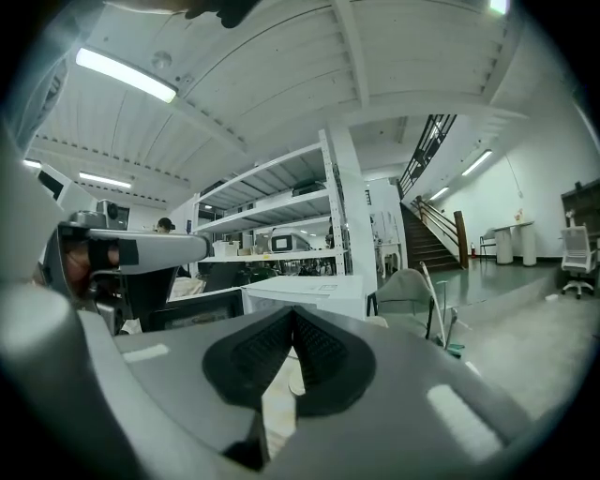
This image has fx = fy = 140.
Quick one: depth of the point at (222, 224), in centimetres? Number only.

151

dist the point at (412, 252) to the microwave located at (305, 292), in centimetres? Number only.

398

How much distance separates the camera from the point at (241, 257), in centimetres? Number only.

129

Compute the depth of the point at (218, 220) in camera coordinates. Use centimetres. Number only.

145

Which one is less deep in the scene, the point at (345, 187) or the microwave located at (305, 292)?

microwave located at (305, 292)

